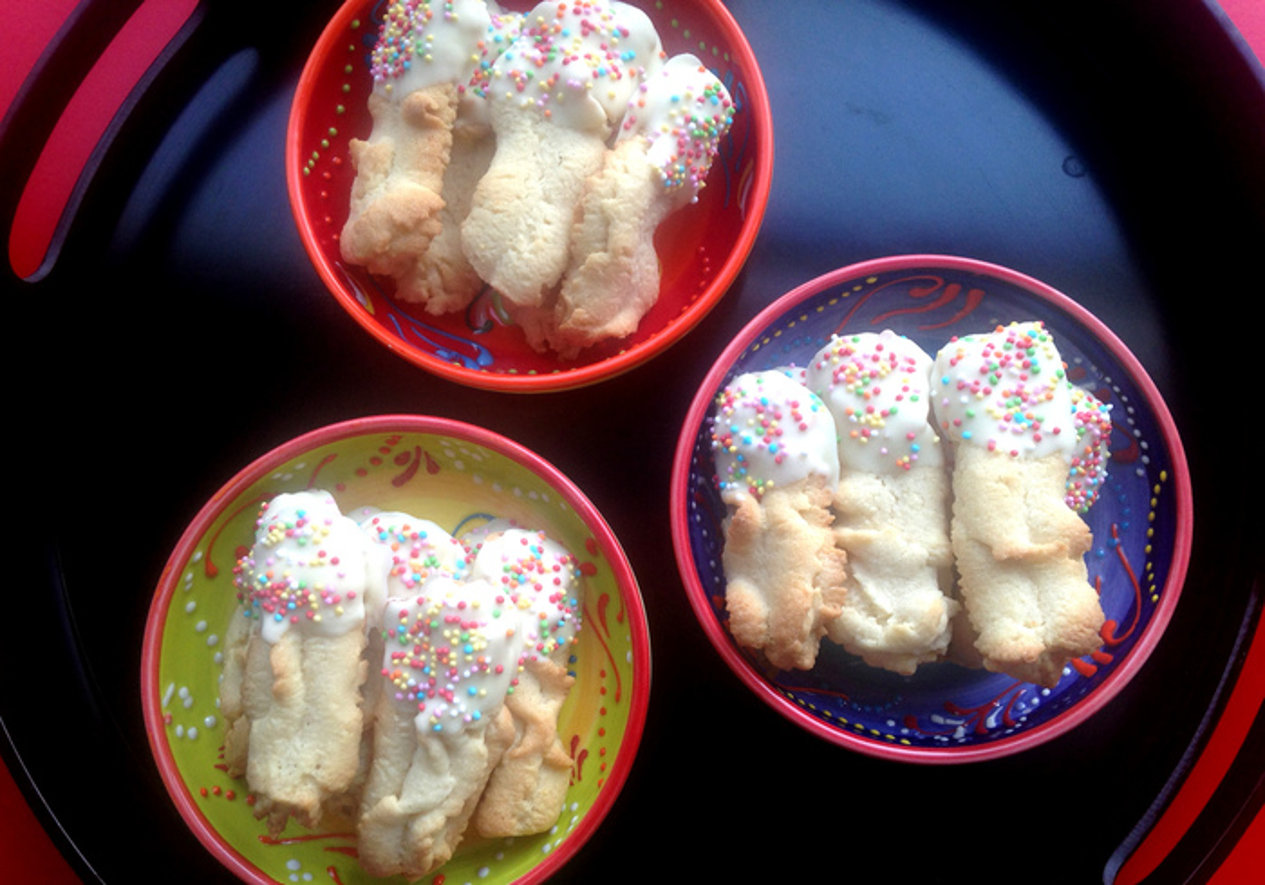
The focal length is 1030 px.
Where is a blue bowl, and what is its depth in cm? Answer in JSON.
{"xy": [1117, 519], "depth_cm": 25.2}
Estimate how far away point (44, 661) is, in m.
0.258
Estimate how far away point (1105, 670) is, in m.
0.243
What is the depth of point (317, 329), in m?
0.263
